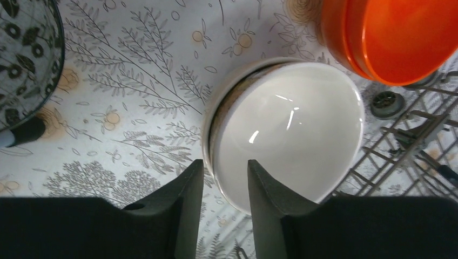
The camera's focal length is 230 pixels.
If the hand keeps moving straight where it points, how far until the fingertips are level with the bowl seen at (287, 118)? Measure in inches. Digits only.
2.3
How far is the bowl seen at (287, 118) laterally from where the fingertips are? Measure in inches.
right 2.0
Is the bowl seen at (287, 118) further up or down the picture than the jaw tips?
up
